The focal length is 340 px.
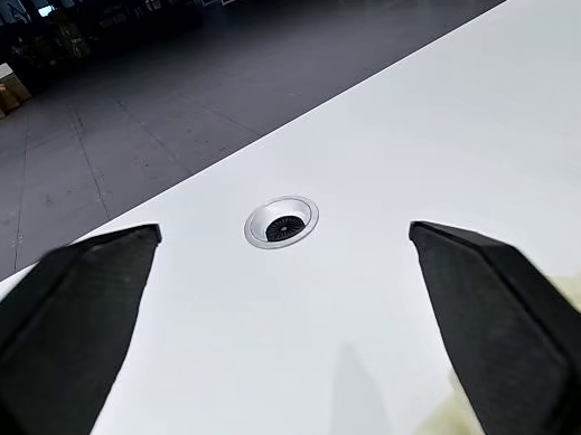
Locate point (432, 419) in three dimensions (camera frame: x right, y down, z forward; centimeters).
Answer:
(6.3, 9.0, 14.6)

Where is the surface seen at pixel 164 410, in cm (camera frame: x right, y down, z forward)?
(-6.9, 10.7, 18.8)

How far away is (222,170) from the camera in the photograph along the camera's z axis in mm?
367

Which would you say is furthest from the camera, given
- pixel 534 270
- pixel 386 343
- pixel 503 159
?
pixel 503 159

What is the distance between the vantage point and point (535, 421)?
0.048 metres

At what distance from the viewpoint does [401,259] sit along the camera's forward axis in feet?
0.710

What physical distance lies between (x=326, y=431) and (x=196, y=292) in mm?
133

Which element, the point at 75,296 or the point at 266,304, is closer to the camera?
the point at 75,296

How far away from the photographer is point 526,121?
0.941 feet

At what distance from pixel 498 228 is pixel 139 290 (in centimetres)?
21.4

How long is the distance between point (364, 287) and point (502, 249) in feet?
0.490

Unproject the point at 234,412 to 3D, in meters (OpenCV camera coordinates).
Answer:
(-0.029, 0.102, 0.177)

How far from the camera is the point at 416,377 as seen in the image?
0.161 m

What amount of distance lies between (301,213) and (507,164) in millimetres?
165

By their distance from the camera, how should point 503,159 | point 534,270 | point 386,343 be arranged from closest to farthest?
point 534,270, point 386,343, point 503,159

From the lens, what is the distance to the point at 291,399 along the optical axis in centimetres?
17.3

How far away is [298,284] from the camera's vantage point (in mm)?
227

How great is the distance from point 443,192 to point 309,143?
15.6 cm

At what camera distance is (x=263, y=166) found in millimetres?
351

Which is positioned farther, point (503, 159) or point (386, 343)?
point (503, 159)

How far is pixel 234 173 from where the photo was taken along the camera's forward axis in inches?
13.97

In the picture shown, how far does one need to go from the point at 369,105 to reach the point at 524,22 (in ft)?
0.837

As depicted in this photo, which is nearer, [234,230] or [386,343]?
[386,343]
